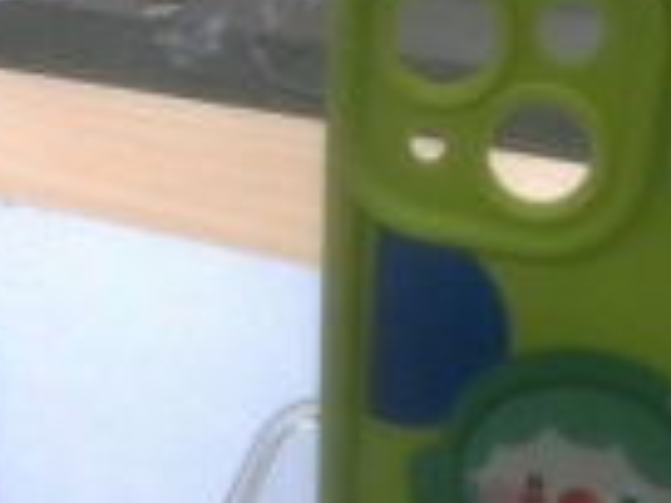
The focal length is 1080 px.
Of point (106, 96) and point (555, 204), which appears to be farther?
point (106, 96)

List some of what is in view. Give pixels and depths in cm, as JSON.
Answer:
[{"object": "green phone case", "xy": [653, 411], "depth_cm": 14.1}]

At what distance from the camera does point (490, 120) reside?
0.432 feet

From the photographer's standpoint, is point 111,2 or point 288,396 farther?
point 111,2

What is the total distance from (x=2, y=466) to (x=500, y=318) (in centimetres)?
16.7

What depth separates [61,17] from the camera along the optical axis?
1794 millimetres

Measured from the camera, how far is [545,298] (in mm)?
139

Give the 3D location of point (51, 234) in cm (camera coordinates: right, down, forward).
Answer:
(-8.7, -0.5, 33.1)

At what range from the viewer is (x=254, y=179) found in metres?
0.377

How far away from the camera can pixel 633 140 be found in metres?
0.126

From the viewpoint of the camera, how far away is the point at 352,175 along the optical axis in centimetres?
13.8

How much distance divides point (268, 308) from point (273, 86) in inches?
52.33

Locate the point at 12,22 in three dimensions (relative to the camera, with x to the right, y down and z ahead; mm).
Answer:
(-537, -380, 1794)

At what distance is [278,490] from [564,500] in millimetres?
115

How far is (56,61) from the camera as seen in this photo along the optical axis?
1688 millimetres

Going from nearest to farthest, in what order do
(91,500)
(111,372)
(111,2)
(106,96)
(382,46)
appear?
(382,46) < (91,500) < (111,372) < (106,96) < (111,2)

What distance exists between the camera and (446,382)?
0.148m

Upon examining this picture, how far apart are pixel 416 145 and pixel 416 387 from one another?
0.111ft
